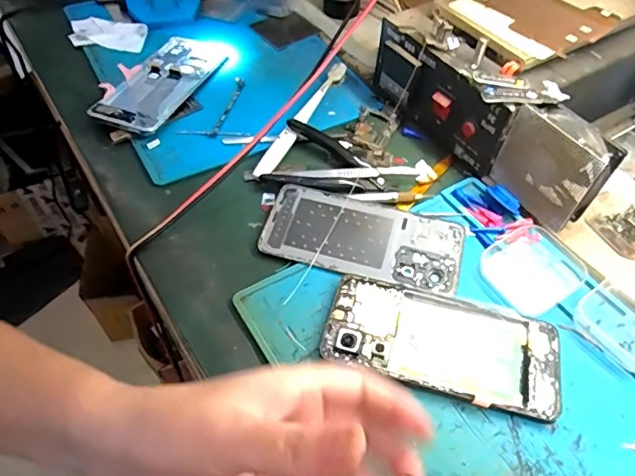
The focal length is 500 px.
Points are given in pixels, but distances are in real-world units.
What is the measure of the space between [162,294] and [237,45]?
0.337 meters

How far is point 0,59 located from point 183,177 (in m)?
0.701

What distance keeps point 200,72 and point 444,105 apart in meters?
0.264

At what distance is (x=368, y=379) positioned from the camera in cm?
26.2

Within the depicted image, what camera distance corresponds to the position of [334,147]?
47.8 centimetres

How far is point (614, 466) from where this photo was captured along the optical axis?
30.4 centimetres

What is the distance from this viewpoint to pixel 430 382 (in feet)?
1.075

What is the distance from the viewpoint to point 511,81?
0.407 m

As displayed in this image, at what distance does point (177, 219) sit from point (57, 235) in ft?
3.391

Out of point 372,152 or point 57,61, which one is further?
point 57,61

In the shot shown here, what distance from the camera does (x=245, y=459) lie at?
0.647 ft

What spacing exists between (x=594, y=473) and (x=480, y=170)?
253mm

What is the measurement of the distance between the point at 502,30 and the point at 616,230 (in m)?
0.197

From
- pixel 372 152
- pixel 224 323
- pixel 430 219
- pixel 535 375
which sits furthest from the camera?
pixel 372 152

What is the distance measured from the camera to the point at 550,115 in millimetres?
383

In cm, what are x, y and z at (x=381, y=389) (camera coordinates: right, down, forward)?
(3.3, 7.9, 26.1)

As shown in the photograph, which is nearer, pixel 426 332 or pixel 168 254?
pixel 426 332

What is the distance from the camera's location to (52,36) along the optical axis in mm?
584

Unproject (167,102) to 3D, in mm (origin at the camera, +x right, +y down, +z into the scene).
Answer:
(-150, -135, 497)

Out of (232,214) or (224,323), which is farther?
(232,214)

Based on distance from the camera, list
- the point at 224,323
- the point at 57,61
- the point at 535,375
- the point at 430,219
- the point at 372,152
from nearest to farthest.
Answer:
the point at 535,375, the point at 224,323, the point at 430,219, the point at 372,152, the point at 57,61

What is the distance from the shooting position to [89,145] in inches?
18.36

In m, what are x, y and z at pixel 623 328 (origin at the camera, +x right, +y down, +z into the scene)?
(0.222, 0.066, 0.359)
